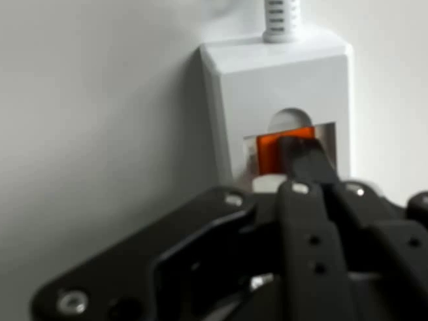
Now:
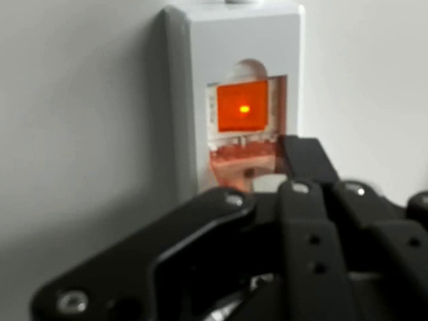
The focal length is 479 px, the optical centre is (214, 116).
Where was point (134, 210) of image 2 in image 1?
hidden
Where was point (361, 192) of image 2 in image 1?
on the gripper
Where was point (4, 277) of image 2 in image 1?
hidden
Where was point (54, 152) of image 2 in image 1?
[96, 197]
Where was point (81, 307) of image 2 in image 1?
on the gripper
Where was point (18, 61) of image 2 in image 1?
[53, 110]
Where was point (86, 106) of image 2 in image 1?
[124, 150]
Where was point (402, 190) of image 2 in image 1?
out of view
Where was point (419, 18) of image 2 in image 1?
out of view
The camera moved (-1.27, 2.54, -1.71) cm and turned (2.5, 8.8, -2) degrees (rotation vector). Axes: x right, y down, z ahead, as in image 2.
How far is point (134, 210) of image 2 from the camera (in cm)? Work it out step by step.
Match in image 1: hidden, so can't triangulate
Depth by eye ≈ 23.2 cm
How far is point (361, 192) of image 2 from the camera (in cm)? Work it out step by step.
Match in image 1: it moves with the camera, so can't triangulate
Depth by eye ≈ 12.6 cm
